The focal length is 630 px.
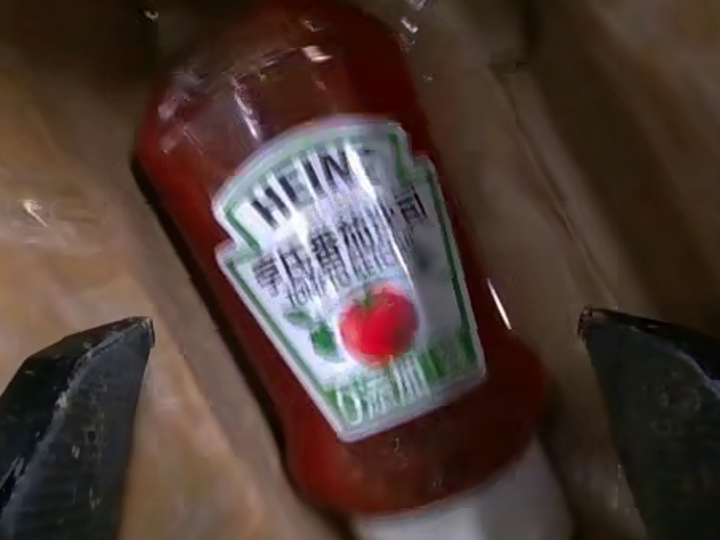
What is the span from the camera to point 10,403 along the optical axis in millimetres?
70

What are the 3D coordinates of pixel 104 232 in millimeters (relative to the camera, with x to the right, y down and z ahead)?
(-49, -7, 118)

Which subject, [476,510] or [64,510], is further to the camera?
[476,510]

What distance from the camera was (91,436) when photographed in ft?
0.250

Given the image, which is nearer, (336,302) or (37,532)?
(37,532)

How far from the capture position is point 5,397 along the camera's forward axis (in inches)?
2.90

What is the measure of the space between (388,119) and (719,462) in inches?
2.82

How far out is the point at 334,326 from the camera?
0.113m

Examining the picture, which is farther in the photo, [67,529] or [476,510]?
[476,510]

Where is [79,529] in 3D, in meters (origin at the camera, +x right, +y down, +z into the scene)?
(-0.033, 0.031, 0.071)

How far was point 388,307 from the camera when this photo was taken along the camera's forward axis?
0.111m

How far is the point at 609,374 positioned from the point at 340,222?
49 mm

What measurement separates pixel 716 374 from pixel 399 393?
0.052 meters

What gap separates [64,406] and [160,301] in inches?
2.12

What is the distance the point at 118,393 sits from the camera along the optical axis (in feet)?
0.287

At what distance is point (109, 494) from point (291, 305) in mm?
44

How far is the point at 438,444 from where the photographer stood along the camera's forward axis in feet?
0.382

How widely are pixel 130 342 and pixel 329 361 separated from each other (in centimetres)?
3.7

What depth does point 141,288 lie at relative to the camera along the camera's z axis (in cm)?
11.9

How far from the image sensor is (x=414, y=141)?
0.116 meters

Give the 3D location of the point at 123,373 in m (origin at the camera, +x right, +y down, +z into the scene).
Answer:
(-0.035, 0.015, 0.090)
